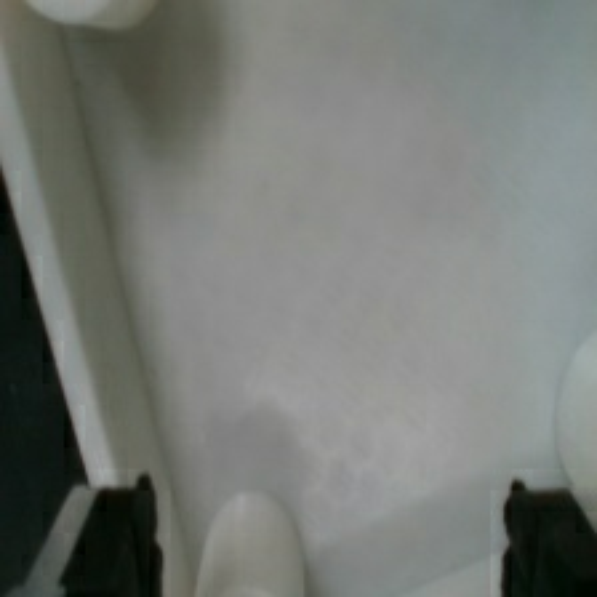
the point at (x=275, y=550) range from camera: 0.121m.
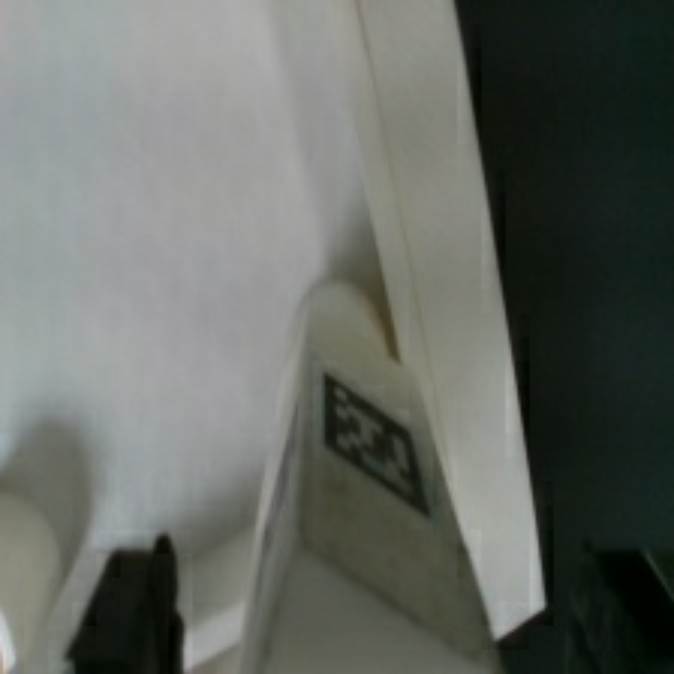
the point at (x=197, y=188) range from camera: 0.139m.
